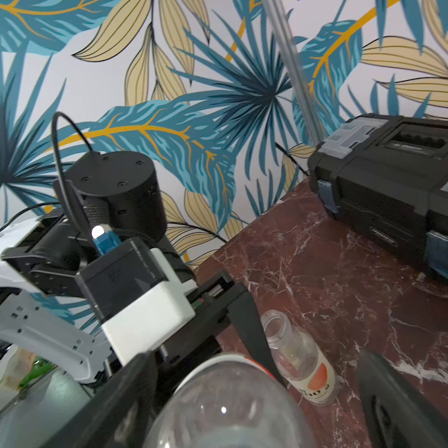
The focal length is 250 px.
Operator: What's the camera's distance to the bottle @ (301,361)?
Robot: Roughly 13.0 inches.
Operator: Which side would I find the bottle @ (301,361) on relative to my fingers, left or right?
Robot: Pretty sure it's right.
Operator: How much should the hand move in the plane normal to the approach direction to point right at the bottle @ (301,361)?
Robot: Move the gripper 2.4 inches to the right and 8.4 inches down.
